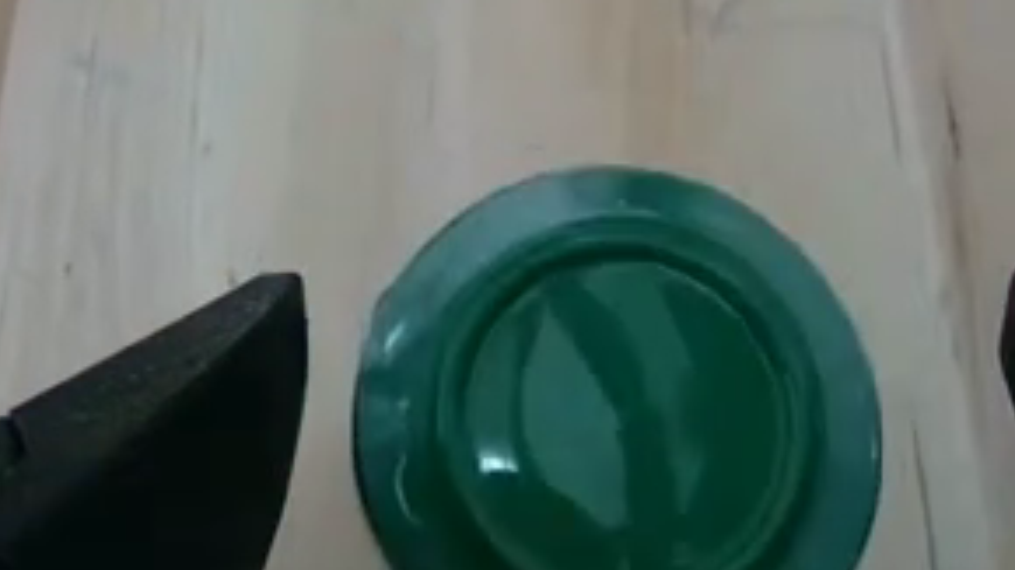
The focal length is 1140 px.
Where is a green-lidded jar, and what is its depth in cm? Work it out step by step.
Position in the image: (621, 403)
Endpoints: (355, 440), (876, 440)
Span in pixels = 876 - 355 = 521 px
Real span ~ 4.2 cm
Distance = focal length * real span / span in pixels = 1140 * 4.2 / 521 = 9.2 cm
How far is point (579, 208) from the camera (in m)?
0.10
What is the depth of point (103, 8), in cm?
21.7
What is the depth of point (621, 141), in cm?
21.9
